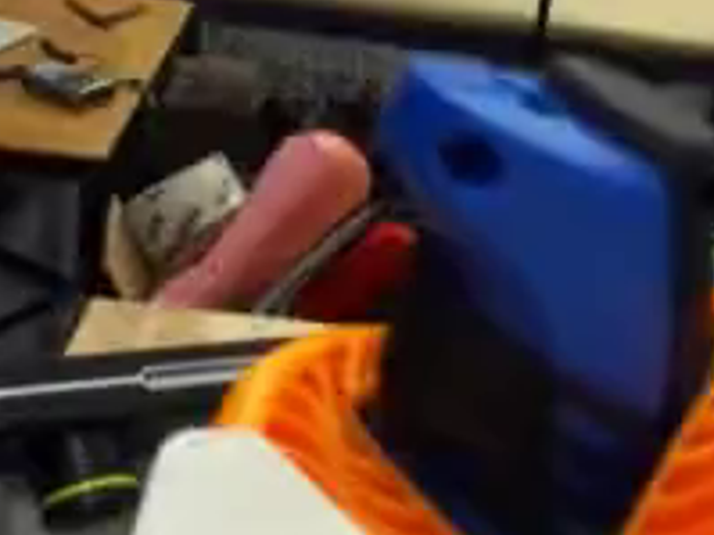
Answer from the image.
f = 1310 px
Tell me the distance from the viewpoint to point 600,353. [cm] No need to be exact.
12 cm.

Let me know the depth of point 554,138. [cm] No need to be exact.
12 cm.

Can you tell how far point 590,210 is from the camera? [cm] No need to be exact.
12 cm.

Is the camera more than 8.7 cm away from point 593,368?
Yep.

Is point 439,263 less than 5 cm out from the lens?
Nope.

